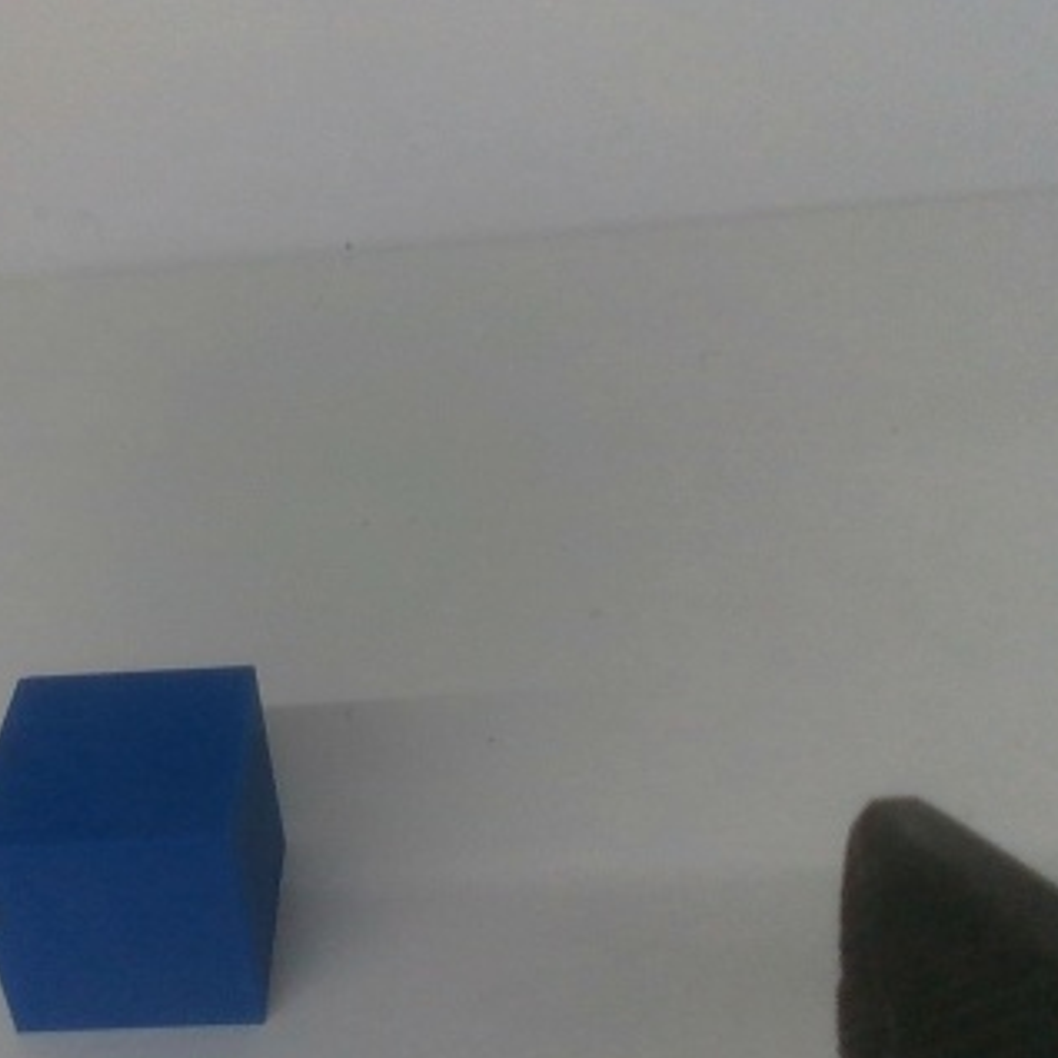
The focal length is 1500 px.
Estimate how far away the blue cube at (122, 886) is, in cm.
27.6
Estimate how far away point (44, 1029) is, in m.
0.282
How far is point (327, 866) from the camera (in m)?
0.316
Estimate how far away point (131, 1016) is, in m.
0.278
